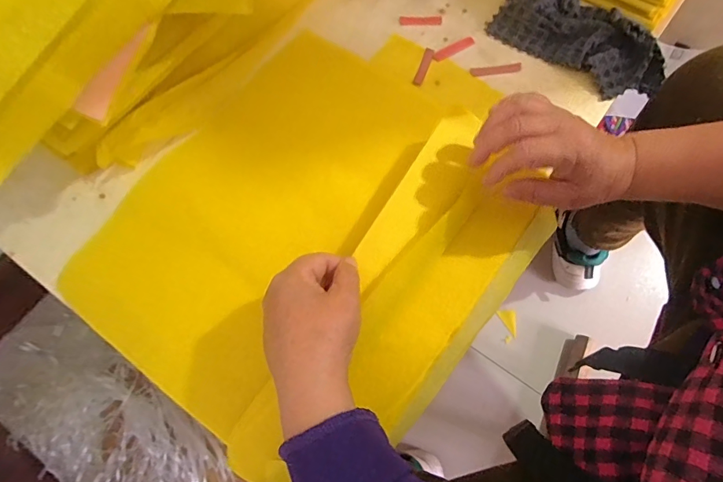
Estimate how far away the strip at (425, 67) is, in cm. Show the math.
Endpoints: (431, 49), (416, 86)
Actual span ≈ 4.3 cm
Apparent span = √((431 − 416)² + (86 − 49)²) = 40 px
Focal length ≈ 410 px
Depth = focal length × actual span / apparent span = 410 × 4.3 / 40 = 44.1 cm
